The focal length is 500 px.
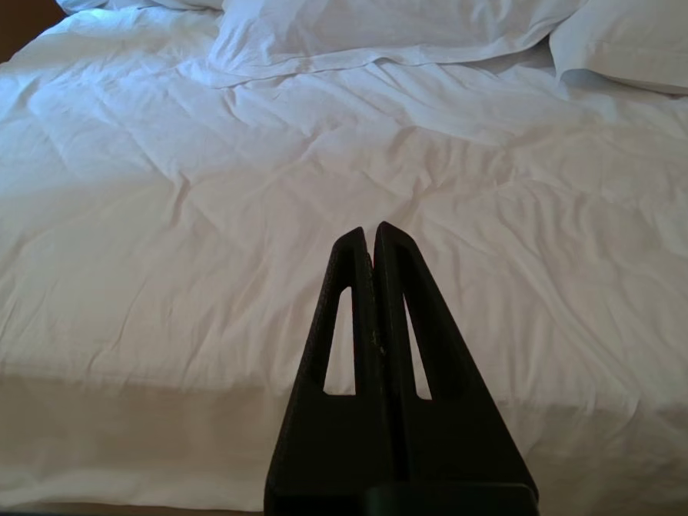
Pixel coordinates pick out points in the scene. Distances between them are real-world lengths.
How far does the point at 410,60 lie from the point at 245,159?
16.27 inches

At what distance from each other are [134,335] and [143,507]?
0.846 ft

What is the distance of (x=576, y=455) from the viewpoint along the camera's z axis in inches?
19.13

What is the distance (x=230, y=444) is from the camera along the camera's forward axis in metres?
0.53

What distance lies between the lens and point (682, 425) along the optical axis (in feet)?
1.51

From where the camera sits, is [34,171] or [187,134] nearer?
[34,171]

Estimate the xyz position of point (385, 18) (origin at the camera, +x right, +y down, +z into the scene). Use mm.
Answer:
(74, -437, 907)

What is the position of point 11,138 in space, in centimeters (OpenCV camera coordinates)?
(-51.3, -18.5, 74.2)

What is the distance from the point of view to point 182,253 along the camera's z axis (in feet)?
1.85

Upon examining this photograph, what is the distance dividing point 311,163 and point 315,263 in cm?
20.4

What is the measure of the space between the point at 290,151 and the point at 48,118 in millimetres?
414

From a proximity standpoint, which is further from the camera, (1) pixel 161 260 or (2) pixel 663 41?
(2) pixel 663 41

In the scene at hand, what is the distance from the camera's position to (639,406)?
0.46 metres

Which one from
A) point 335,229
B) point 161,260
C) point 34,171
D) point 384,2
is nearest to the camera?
point 161,260

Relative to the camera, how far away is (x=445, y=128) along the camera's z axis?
0.77 m

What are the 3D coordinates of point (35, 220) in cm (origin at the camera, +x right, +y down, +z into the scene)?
(-38.7, -4.7, 60.5)

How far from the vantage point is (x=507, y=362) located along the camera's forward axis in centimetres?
47.7

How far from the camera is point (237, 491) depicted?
0.58 meters

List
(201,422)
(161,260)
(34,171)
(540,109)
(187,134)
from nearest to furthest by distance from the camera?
(201,422) → (161,260) → (34,171) → (187,134) → (540,109)

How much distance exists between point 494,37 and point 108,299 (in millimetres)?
795

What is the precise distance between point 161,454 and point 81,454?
0.11m

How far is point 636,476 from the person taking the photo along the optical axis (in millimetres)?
494
